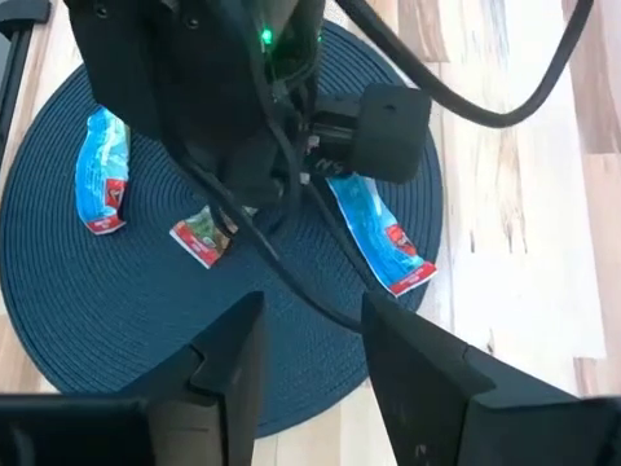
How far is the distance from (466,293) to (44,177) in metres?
0.367

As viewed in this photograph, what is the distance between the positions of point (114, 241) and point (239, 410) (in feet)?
1.013

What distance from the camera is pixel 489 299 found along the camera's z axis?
0.310m

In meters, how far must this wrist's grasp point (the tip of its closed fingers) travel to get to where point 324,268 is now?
0.211

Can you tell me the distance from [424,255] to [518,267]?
0.065m

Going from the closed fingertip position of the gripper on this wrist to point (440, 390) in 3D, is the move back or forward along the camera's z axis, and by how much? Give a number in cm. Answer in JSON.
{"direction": "back", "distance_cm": 4.2}

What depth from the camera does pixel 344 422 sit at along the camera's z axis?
0.294 m

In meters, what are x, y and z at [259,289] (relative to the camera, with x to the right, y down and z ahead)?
(-0.040, 0.043, 0.319)

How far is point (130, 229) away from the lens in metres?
0.339

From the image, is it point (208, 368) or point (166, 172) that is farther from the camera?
point (166, 172)

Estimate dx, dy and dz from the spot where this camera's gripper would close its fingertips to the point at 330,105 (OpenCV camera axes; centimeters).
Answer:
(1.0, -9.3, 13.5)

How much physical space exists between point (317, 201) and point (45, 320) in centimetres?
24.2

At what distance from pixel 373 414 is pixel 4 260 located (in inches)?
12.92

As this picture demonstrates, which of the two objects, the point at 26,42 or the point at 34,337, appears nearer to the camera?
the point at 34,337

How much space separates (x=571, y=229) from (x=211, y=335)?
1.044ft

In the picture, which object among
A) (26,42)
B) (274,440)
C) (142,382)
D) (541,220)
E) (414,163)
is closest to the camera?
(142,382)

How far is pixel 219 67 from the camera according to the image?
133 mm

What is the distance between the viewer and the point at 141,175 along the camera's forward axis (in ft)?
1.153

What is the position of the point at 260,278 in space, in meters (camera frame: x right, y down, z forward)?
(-0.039, 0.035, 0.322)

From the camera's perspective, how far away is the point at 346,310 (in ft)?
1.023

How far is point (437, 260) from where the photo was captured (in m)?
0.319

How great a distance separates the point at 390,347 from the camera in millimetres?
86

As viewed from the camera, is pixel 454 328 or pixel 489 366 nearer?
pixel 489 366

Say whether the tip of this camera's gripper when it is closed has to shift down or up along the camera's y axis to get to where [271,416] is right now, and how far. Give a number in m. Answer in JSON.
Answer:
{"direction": "down", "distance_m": 0.111}

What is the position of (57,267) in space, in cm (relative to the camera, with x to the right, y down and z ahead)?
(-21.4, 2.9, 33.5)

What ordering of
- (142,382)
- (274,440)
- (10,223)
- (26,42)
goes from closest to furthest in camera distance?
(142,382)
(274,440)
(10,223)
(26,42)

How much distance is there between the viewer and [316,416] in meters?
0.296
